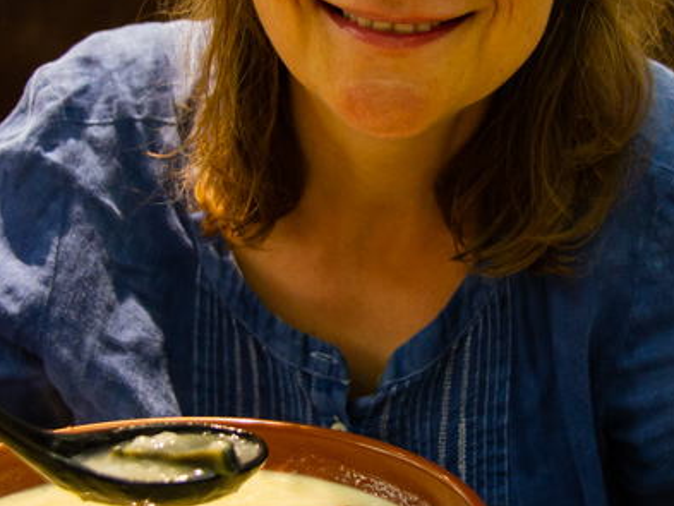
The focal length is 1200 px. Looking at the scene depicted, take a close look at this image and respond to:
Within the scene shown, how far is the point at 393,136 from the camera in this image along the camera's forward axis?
0.95 m

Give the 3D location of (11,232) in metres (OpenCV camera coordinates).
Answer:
(-0.28, -0.02, 1.06)

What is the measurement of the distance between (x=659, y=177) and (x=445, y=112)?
0.21 metres

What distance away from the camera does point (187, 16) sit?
1.28 m

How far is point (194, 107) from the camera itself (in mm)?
1162

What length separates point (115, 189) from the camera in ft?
3.65

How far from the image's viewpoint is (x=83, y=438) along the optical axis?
697 millimetres

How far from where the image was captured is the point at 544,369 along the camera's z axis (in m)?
1.04

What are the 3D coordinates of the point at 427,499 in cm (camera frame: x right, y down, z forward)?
(5, 14, 70)

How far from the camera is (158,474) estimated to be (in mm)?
680

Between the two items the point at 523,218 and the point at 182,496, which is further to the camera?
the point at 523,218

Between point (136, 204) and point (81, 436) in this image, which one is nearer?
point (81, 436)

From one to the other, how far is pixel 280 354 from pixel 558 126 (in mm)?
321

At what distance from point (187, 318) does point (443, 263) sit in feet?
0.79

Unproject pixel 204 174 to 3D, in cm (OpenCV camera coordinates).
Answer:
(-12, -7, 110)

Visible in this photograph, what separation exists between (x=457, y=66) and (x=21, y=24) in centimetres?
103

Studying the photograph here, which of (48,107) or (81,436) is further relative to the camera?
(48,107)

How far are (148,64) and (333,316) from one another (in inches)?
12.6

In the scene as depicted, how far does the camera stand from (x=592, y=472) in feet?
3.38

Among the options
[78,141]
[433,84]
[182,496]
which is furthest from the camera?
[78,141]

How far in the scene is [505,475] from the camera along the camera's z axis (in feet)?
3.45

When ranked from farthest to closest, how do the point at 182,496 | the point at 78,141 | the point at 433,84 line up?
the point at 78,141, the point at 433,84, the point at 182,496

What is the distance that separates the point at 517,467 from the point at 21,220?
484mm
